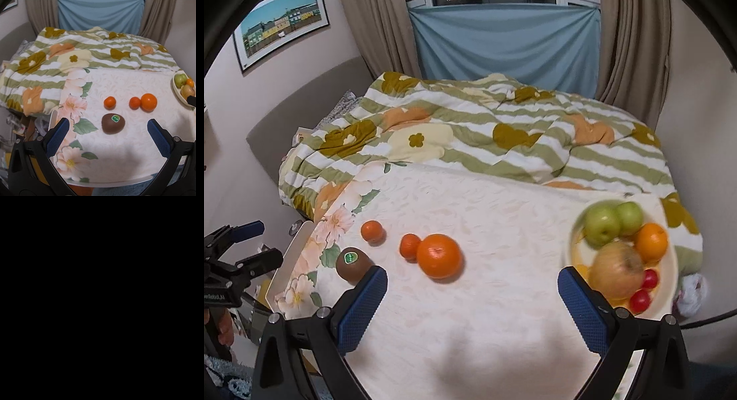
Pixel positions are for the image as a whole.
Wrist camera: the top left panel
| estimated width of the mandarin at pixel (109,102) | 3.8 cm. |
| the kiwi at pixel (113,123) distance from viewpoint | 21.7 cm. |
